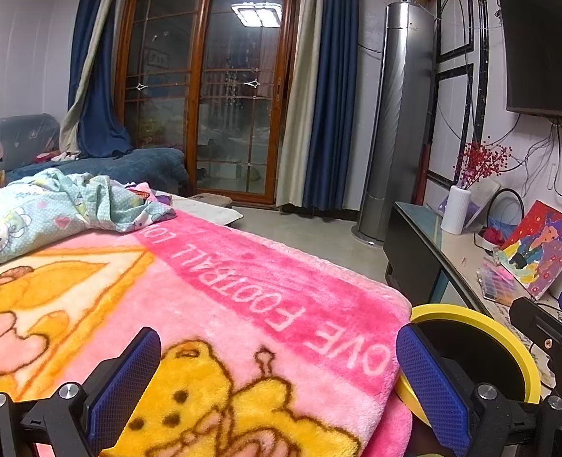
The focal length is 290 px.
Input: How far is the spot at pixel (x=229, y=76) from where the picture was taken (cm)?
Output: 233.6 cm
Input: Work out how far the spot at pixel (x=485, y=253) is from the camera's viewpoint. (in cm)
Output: 91.2 cm
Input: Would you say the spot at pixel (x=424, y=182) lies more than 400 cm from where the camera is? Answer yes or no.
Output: no
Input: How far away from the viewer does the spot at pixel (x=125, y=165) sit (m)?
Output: 1.661 m
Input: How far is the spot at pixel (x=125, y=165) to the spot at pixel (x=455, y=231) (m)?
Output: 1.890 m
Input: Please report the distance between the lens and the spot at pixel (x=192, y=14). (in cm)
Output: 204.1 cm
